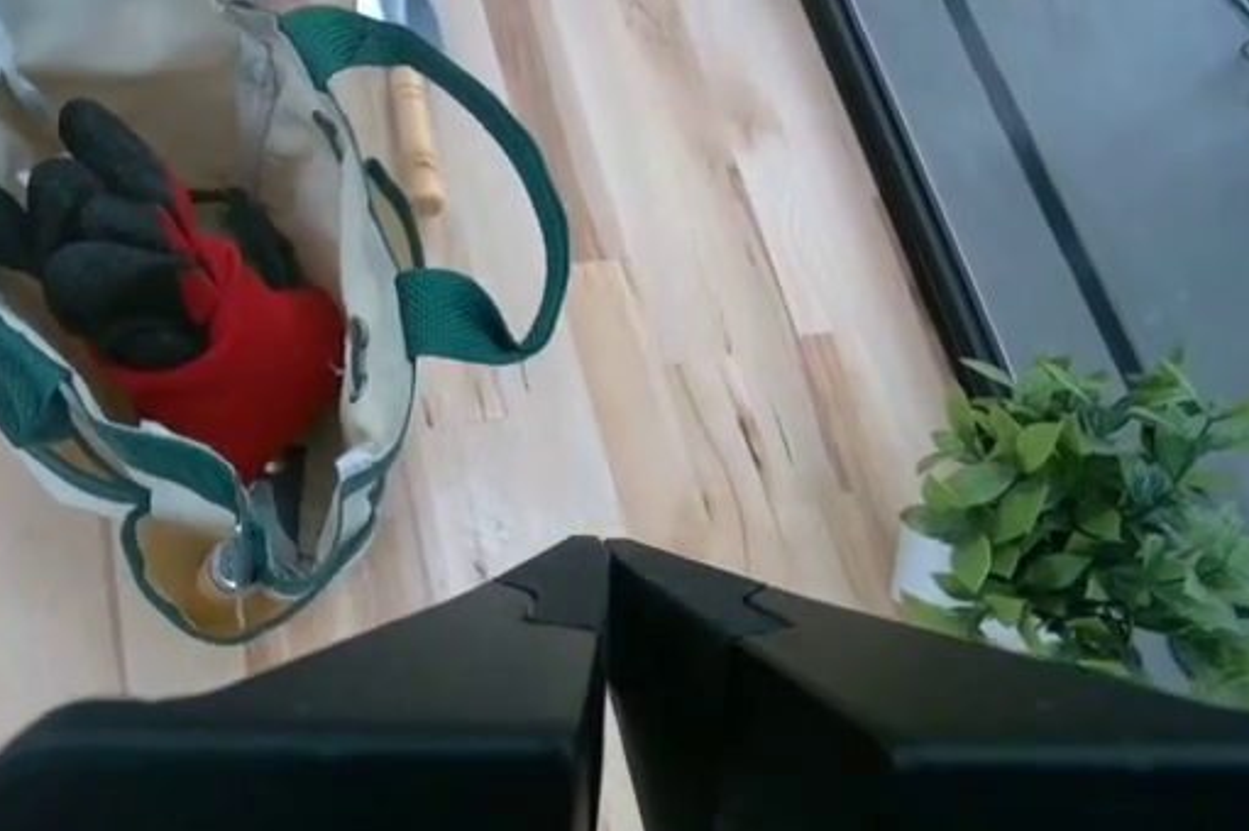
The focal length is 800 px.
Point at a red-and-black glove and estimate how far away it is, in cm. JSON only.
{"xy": [216, 345], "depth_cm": 26.5}
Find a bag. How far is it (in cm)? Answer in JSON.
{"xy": [204, 67], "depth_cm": 27.8}
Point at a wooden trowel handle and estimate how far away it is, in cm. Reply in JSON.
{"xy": [411, 111], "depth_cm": 41.1}
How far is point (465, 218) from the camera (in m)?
0.412
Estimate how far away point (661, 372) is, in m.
0.412
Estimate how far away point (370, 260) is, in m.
0.239
